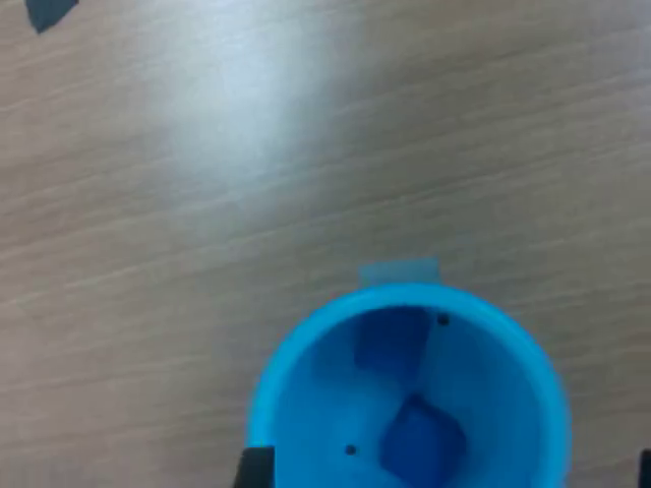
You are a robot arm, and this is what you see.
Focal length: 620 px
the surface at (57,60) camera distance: 274 millimetres.
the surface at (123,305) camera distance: 277 millimetres.
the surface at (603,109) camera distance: 259 millimetres.
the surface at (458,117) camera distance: 263 millimetres.
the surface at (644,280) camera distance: 261 millimetres.
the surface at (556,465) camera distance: 192 millimetres.
